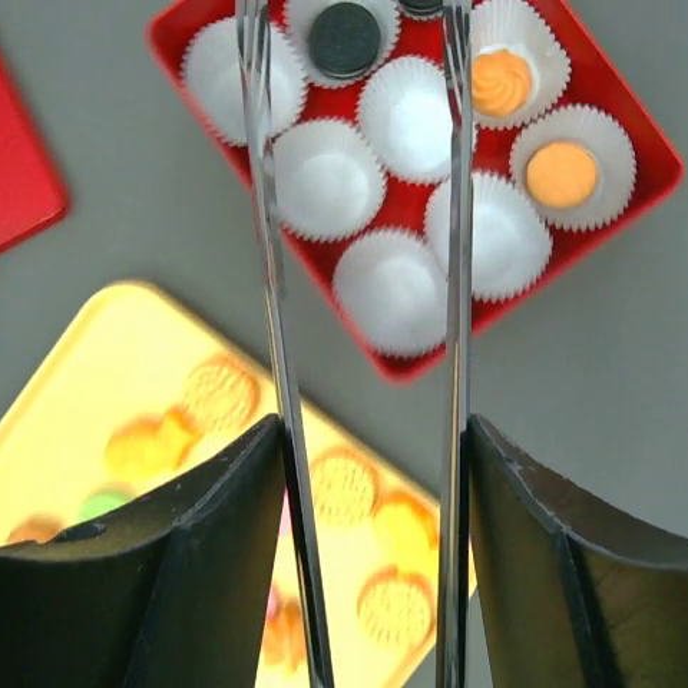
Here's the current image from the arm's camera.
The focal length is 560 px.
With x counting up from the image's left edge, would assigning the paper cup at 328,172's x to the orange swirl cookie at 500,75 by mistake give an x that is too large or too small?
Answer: too small
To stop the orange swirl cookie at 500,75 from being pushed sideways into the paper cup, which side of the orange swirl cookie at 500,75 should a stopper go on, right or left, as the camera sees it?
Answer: left
